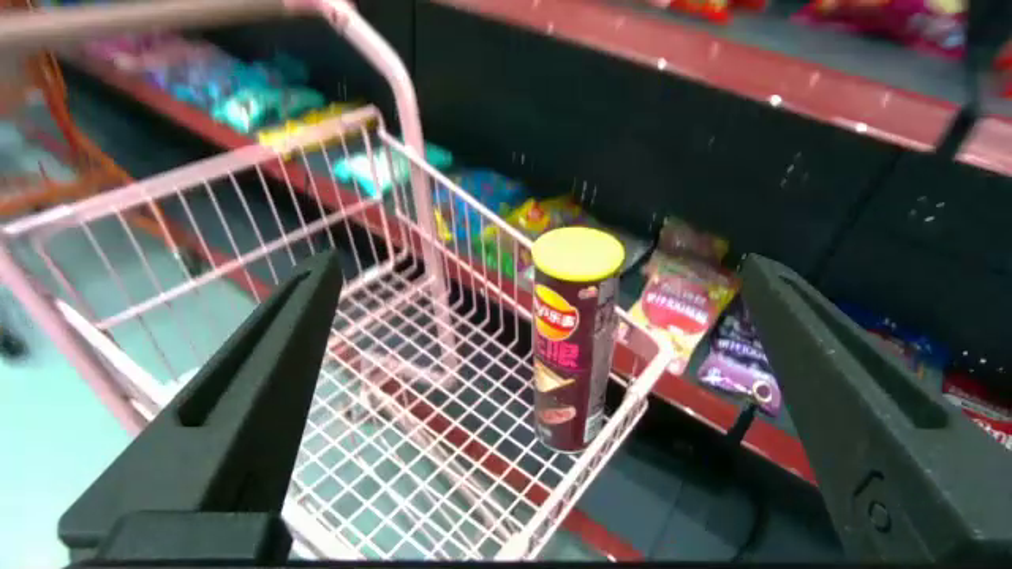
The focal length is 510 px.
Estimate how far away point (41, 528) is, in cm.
94.8
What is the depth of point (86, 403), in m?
1.134
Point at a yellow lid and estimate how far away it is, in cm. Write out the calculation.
Location: (577, 253)
Opposite edges: (532, 254), (623, 254)
Apparent span = 623 − 532 = 91 px
Actual span ≈ 6.9 cm
Depth = focal length × actual span ÷ apparent span = 510 × 6.9 ÷ 91 = 38.7 cm
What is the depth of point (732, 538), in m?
0.955
